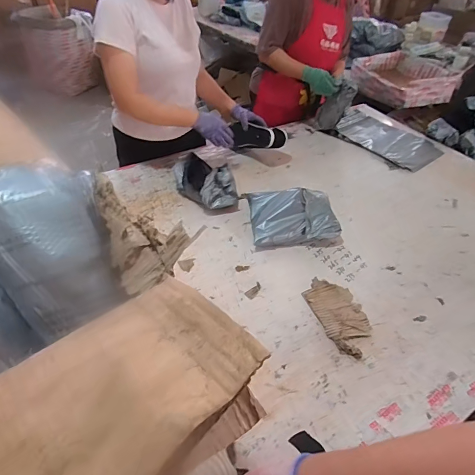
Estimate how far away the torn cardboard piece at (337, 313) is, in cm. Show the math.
Opposite edges: (313, 279), (361, 357)
True size: about 23.1 cm
Apparent size = sqrt((361 - 313)^2 + (357 - 279)^2) = 92 px
Focal length: about 360 px
Depth = focal length * true size / apparent size = 360 * 23.1 / 92 = 90.4 cm
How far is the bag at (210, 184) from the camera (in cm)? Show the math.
Opposite edges: (175, 181), (235, 181)
True size: about 20.0 cm
Apparent size = 235 - 175 = 60 px
Depth = focal length * true size / apparent size = 360 * 20.0 / 60 = 120.0 cm
